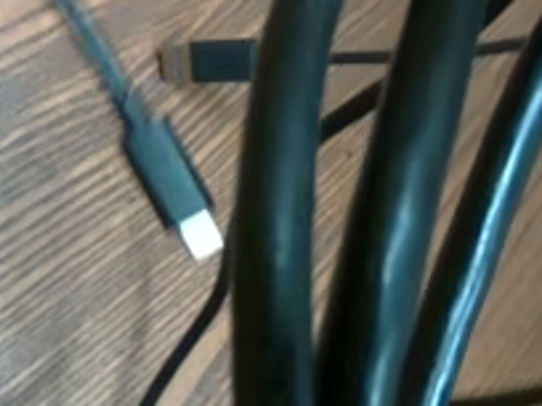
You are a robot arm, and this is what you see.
Roughly how far is point (192, 65) from point (181, 72) in the actual scene in centimetres? Answer: around 0.5 cm
Roughly how far is point (25, 298) from point (35, 118) in the actual scene in centimetres? Answer: around 5.9 cm
Roughly how far is point (532, 224) from point (490, 221) in the actual scene in centimetres? Answer: around 32.4 cm
How far away from the viewer does point (25, 298) sit in centimetres? Answer: around 27.9 cm
Point (35, 118) — depth in centimetres? Answer: around 29.1 cm
Can you tell how far point (192, 65) is from the camera in centimetres? Answer: around 32.2 cm
camera to point (490, 221) distance pls
(Unit: centimetres) Answer: around 9.1 cm
Of point (532, 224) and point (181, 72), which has the smaller depth? Answer: point (181, 72)
